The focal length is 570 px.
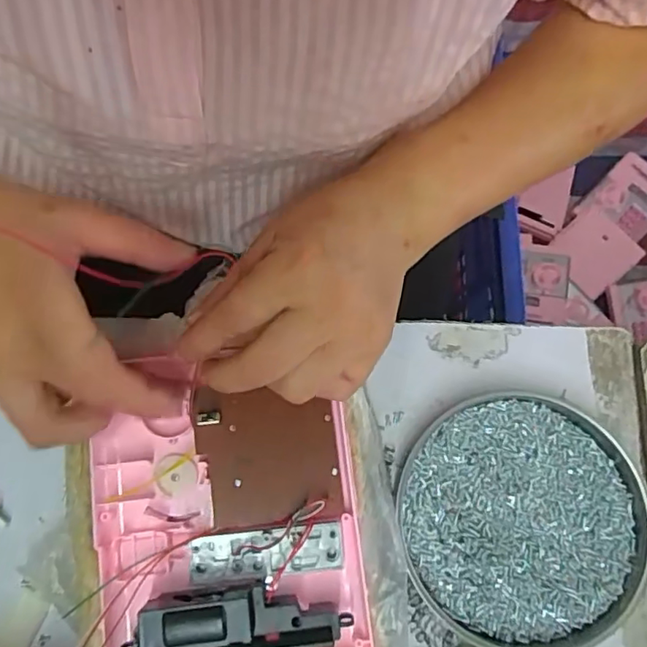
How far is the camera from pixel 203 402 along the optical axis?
0.296 meters

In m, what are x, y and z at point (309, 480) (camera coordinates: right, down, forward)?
(-0.007, 0.082, 0.294)

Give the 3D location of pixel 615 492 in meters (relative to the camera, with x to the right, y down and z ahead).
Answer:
(0.164, 0.095, 0.323)

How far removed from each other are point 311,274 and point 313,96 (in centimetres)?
7.7

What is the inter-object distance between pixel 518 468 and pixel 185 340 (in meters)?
0.198

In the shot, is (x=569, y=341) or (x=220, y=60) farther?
(x=569, y=341)

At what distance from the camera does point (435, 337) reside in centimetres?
35.4

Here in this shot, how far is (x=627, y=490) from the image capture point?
322mm

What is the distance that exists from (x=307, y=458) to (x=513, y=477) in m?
0.120

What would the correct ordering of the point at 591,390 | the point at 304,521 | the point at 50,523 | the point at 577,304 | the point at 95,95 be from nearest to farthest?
the point at 95,95 < the point at 304,521 < the point at 50,523 < the point at 591,390 < the point at 577,304

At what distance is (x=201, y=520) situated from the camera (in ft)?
0.961

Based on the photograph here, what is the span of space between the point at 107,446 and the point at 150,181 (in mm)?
145

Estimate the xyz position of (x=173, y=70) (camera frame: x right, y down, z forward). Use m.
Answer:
(-0.062, -0.104, 0.236)

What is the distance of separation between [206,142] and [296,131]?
4.2 cm

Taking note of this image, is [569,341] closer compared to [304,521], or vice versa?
[304,521]

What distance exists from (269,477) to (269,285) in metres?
0.105

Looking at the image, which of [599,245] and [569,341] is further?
[599,245]

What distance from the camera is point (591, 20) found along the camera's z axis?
1.006ft

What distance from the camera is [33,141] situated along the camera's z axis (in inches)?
11.07

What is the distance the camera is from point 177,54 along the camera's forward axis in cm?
23.3

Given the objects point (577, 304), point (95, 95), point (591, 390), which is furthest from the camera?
point (577, 304)

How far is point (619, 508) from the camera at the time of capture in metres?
0.320

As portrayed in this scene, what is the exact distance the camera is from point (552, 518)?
32.1cm
